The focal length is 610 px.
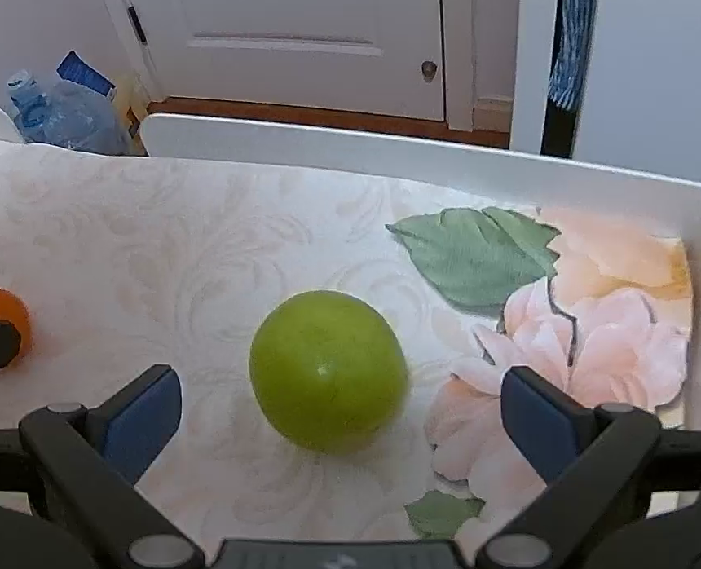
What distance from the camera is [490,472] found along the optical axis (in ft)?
0.661

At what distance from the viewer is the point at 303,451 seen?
0.215 metres

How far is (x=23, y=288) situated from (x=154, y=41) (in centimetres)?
131.4

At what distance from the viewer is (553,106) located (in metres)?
0.304

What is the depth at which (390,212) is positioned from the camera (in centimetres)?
25.8

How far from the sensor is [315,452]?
0.701 feet

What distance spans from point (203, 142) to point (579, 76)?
0.629 feet

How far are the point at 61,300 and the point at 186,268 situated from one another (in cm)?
6.5

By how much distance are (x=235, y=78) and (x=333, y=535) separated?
1393 millimetres

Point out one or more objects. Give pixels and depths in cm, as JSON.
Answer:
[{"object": "green apple", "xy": [328, 371], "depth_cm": 18.5}]

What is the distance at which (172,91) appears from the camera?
153.1 cm

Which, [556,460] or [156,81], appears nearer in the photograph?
[556,460]

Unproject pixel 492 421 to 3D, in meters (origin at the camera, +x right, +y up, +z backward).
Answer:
(0.051, -0.050, -0.212)

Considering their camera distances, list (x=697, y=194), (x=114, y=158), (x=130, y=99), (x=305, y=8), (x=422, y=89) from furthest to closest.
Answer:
1. (x=130, y=99)
2. (x=422, y=89)
3. (x=305, y=8)
4. (x=114, y=158)
5. (x=697, y=194)

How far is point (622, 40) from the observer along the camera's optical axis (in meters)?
0.248

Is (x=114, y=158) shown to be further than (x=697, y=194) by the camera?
Yes

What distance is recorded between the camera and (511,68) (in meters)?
1.180

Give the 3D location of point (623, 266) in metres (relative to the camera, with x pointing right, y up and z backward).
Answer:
(0.110, 0.006, -0.227)
